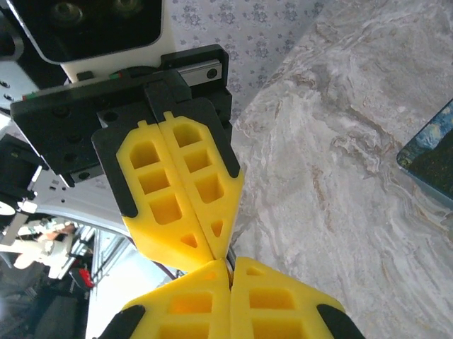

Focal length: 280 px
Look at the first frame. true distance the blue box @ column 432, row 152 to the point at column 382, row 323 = 8 inches
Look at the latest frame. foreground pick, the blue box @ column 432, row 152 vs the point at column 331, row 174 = the blue box @ column 432, row 152
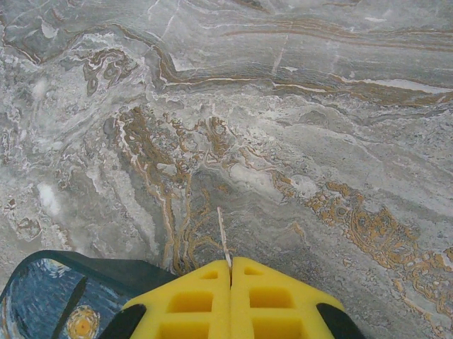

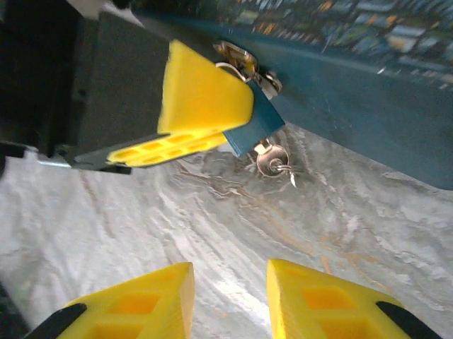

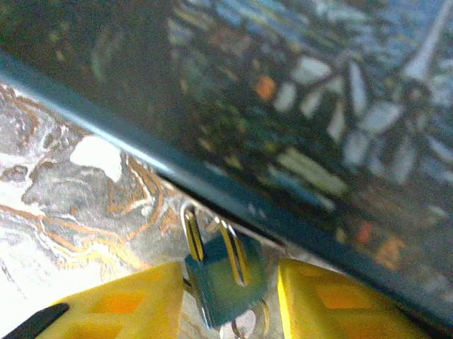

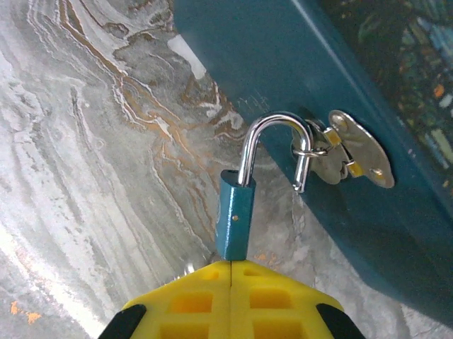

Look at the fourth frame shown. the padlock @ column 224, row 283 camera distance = 3 inches
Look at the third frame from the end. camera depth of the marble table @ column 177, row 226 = 9 inches
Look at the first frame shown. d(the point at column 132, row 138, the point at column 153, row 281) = 24 inches
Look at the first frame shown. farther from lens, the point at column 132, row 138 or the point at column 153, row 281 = the point at column 153, row 281
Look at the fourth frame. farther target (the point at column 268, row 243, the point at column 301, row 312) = the point at column 268, row 243
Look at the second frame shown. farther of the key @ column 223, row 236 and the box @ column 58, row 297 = the key
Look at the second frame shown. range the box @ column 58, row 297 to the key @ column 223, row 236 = 4 inches
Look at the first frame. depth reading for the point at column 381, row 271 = 13 inches
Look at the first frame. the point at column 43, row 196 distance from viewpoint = 15 inches
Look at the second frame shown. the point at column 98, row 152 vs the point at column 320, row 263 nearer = the point at column 320, row 263
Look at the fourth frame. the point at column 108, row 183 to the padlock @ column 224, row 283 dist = 2 inches
